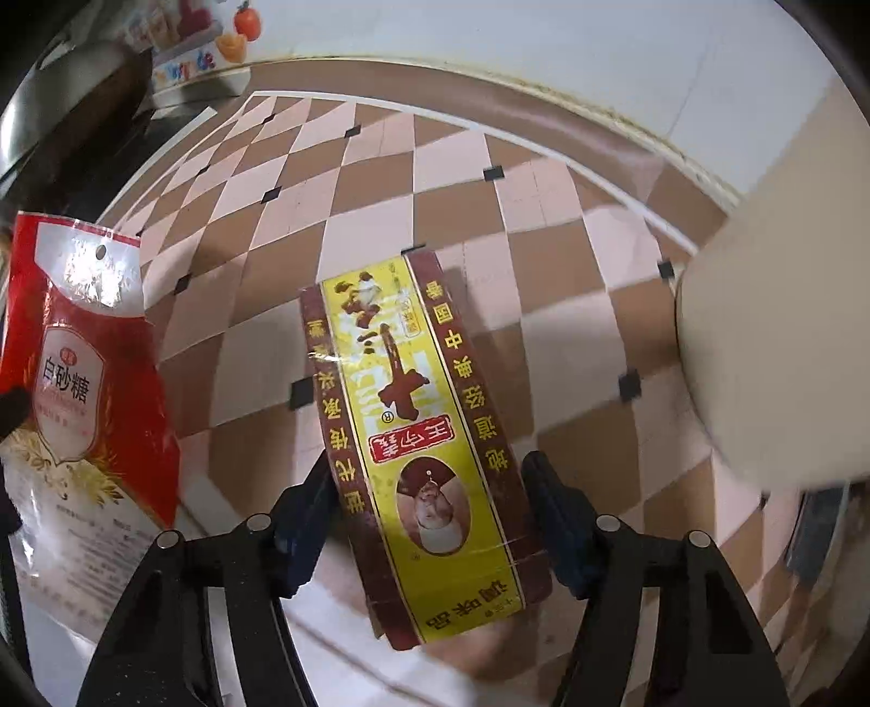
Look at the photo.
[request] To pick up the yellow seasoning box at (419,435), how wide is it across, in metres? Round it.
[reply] Probably around 0.04 m.
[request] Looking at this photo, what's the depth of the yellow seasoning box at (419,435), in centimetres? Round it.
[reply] Looks like 7 cm.
